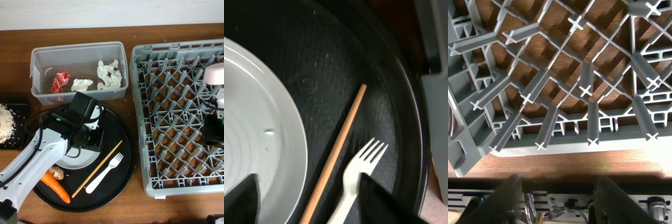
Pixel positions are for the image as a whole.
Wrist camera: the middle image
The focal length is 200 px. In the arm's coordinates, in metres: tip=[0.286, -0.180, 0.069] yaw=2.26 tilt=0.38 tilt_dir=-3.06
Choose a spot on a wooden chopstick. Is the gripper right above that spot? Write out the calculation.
Wooden chopstick: pixel (337, 146)
Spot straight below the gripper: (288, 141)
Error right in the image ≈ 0.043 m
Error up in the image ≈ -0.007 m
Image right, in the arm's axes = (cos(yaw), sin(yaw)) = (cos(2.26), sin(2.26)) = (-0.636, 0.772)
Image up, in the arm's axes = (-sin(yaw), cos(yaw)) = (-0.772, -0.636)
Move = error right × image right + error up × image up = 0.043 × (-0.636, 0.772) + (-0.007) × (-0.772, -0.636) = (-0.022, 0.038) m
Goal = tip + move = (0.286, -0.180) + (-0.022, 0.038) = (0.264, -0.142) m
Distance to move = √((-0.022)² + 0.038²) = 0.044 m
Lined up (within 0.02 m)? 0.044 ≥ 0.02, so no
